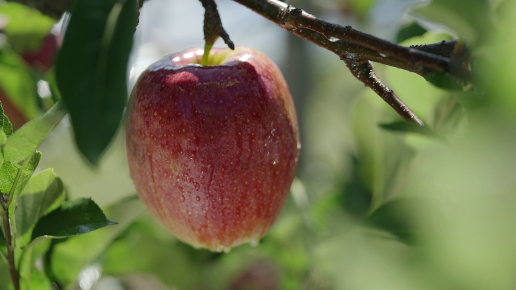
Prompt: How much jaw opening does the red apple at x=213, y=144 require?
Response: 3 in

Prompt: So how far away from us is the red apple at x=213, y=144 in this picture?
Response: 10 in

Prompt: How far is the twig at x=381, y=88 from where the picture was taken?
Response: 10 in

Prompt: Please compute the straight-line distance between the red apple at x=213, y=144 and the twig at x=381, y=88.
Response: 3 in

